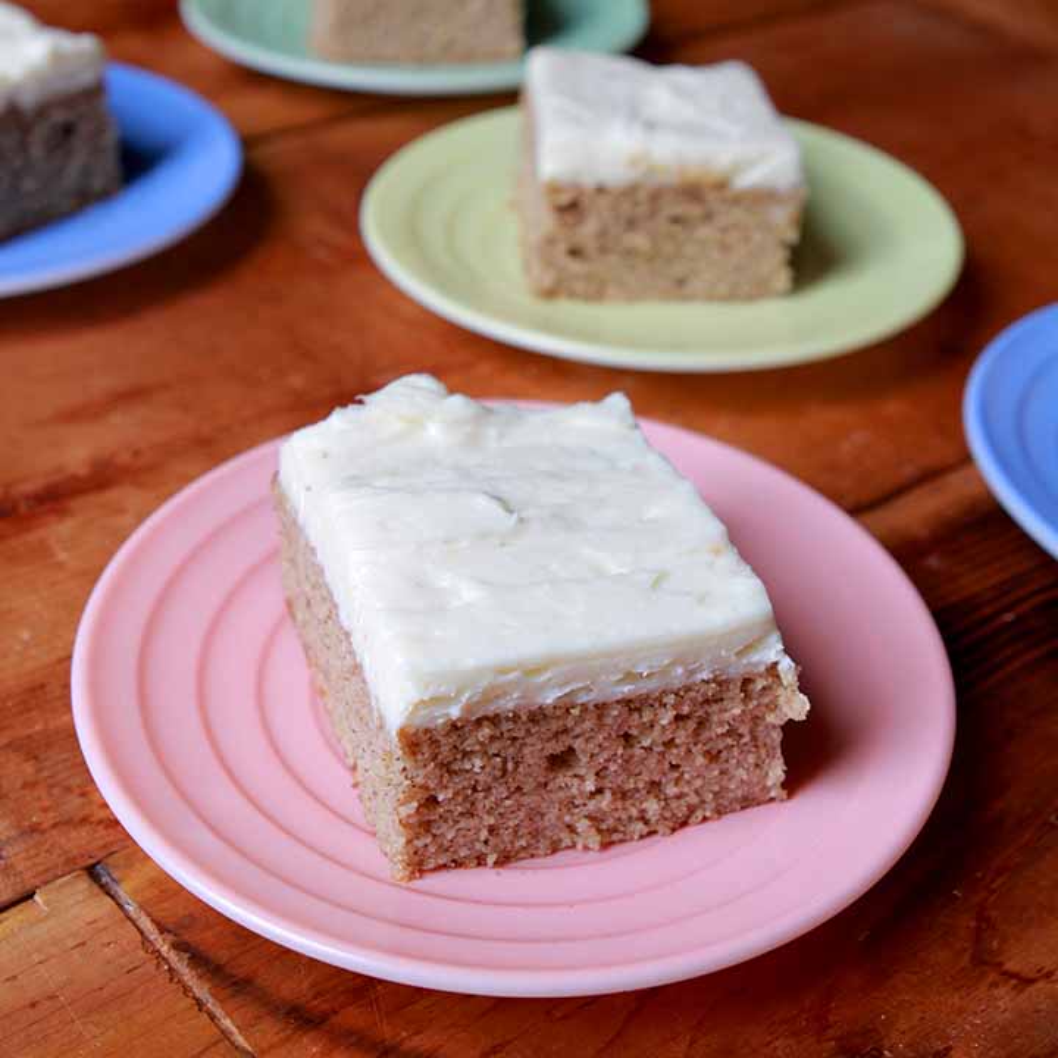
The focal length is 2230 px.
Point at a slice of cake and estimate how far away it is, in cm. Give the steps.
Pixel: (526, 626)
Edge pixels: (288, 441), (760, 803)
Size in the image = √((760 - 288)² + (803 - 441)²) = 595 px
Real size ≈ 11.1 cm
Depth = focal length · real size / size in the image = 2230 · 11.1 / 595 = 41.6 cm
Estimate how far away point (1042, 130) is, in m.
0.760
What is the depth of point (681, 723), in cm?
41.9
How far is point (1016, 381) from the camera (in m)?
0.550
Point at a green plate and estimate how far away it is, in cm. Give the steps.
Pixel: (823, 315)
Edge pixels: (365, 240), (955, 275)
Size in the image = √((955 - 365)² + (275 - 240)²) = 591 px
Real size ≈ 16.5 cm
Depth = focal length · real size / size in the image = 2230 · 16.5 / 591 = 62.3 cm
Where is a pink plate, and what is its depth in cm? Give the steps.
Pixel: (535, 922)
Edge pixels: (80, 738), (939, 775)
Size in the image = √((939 - 80)² + (775 - 738)²) = 860 px
Real size ≈ 16.3 cm
Depth = focal length · real size / size in the image = 2230 · 16.3 / 860 = 42.3 cm
